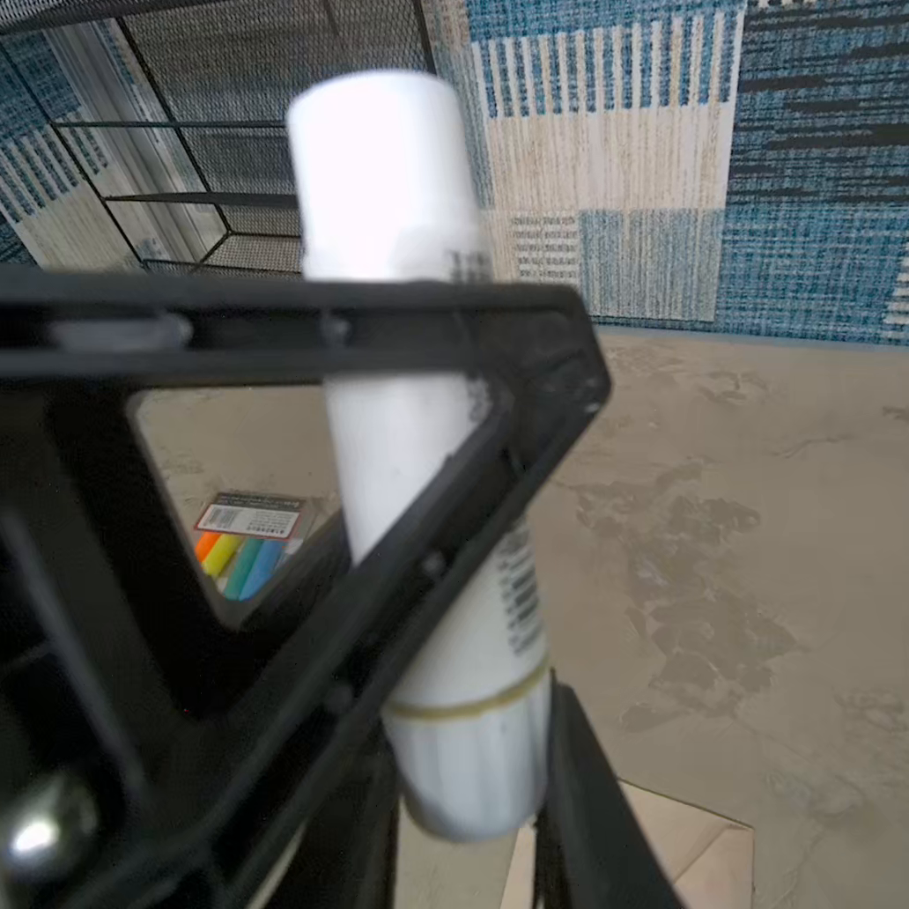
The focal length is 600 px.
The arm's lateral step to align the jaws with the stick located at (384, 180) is 0.4 inches left.
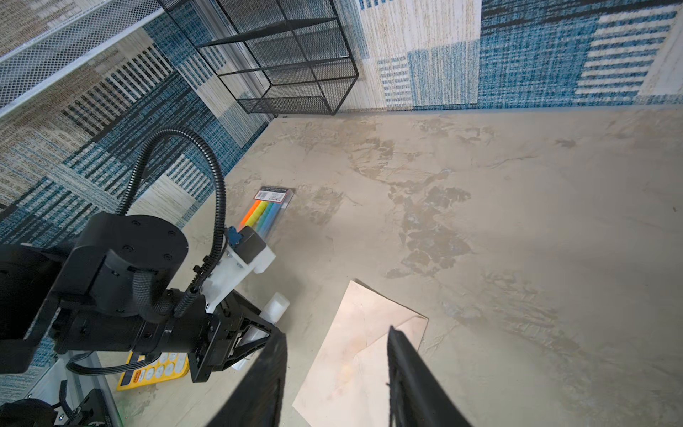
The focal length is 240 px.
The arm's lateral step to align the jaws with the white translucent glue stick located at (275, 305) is 3.2 inches left.
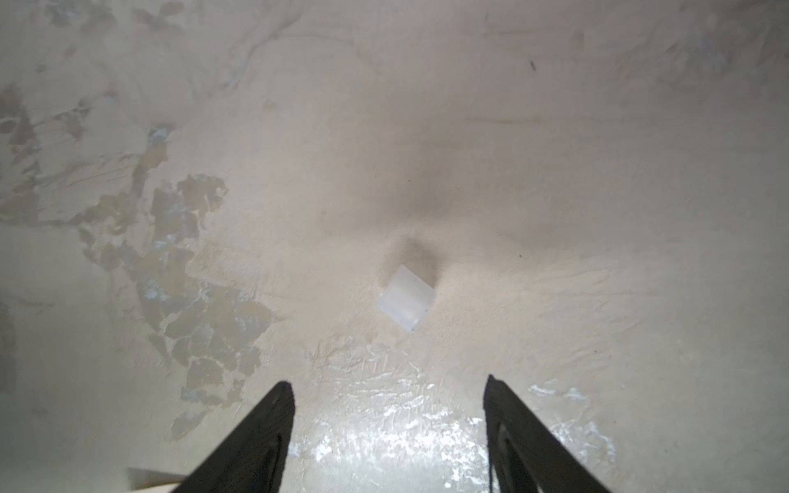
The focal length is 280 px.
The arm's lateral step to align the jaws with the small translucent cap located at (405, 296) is 0.4 inches right.
